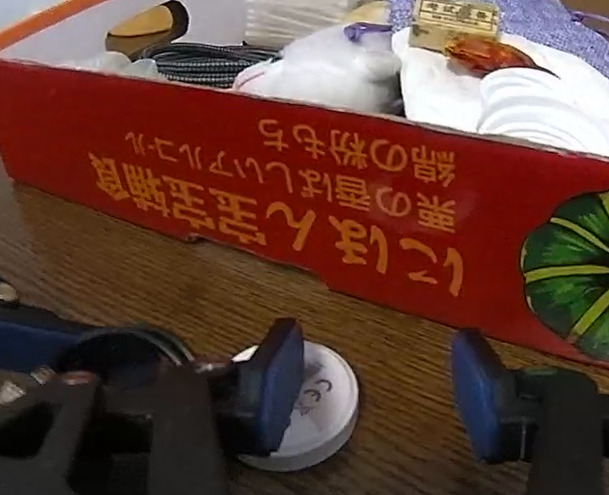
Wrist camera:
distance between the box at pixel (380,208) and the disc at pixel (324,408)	5.6 cm
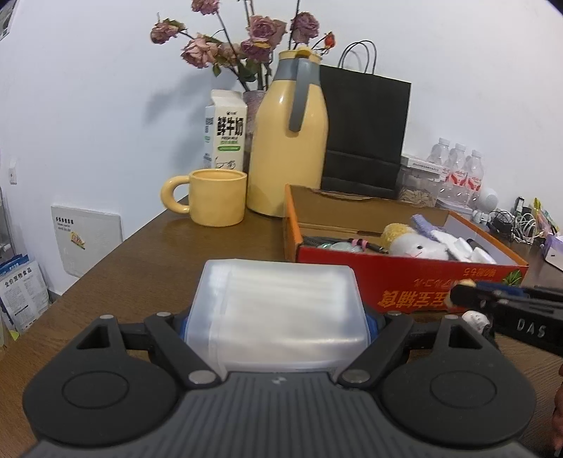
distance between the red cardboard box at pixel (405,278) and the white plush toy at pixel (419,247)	7.2 cm
